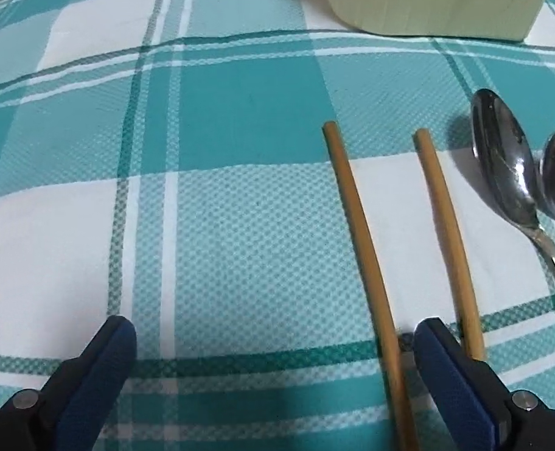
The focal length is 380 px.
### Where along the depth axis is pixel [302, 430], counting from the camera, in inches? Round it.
4 in.

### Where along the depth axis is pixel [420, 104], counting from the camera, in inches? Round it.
7 in.

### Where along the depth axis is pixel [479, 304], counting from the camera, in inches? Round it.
5 in.

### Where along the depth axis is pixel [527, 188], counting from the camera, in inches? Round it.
5 in.

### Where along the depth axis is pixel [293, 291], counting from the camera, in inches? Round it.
5 in.

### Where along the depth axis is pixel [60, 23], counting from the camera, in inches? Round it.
8 in.

